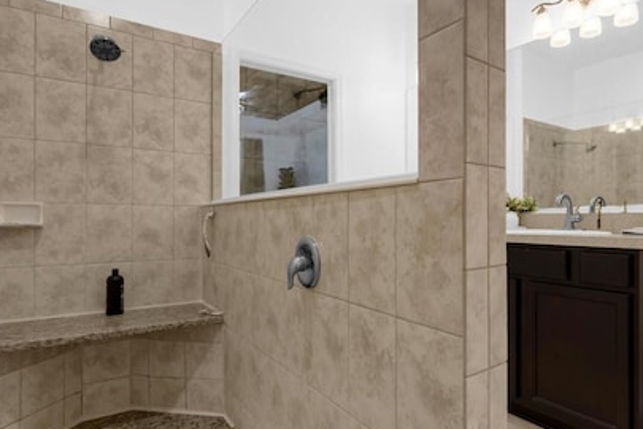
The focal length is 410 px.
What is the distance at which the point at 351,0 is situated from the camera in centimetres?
243

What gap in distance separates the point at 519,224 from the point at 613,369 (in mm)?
1032

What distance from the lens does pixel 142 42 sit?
2252 mm

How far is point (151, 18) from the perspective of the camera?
2.38 m

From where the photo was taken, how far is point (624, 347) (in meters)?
1.50

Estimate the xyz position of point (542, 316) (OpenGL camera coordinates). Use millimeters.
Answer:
(1031, -476, -1812)

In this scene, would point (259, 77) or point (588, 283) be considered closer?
point (588, 283)

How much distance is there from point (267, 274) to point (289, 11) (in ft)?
5.26

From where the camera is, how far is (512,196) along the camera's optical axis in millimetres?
2485

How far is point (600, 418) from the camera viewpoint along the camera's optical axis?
159 centimetres

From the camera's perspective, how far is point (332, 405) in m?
1.15

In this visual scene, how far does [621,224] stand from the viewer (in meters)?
1.96

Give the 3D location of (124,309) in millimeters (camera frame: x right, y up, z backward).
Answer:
(-989, -484, -2222)

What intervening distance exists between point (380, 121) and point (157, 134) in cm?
121

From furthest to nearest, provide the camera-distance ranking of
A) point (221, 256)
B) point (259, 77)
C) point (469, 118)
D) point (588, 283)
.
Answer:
point (259, 77)
point (221, 256)
point (588, 283)
point (469, 118)

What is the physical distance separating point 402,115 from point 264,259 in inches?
29.8

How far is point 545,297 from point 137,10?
2560 mm

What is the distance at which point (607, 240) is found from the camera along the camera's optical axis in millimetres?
1543

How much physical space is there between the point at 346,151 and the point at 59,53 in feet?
4.90

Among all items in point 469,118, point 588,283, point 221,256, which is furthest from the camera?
point 221,256

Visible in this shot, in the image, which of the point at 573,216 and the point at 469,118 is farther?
the point at 573,216

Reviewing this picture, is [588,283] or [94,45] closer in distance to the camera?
[588,283]

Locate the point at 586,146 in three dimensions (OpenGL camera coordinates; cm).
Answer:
(149, 38, -217)
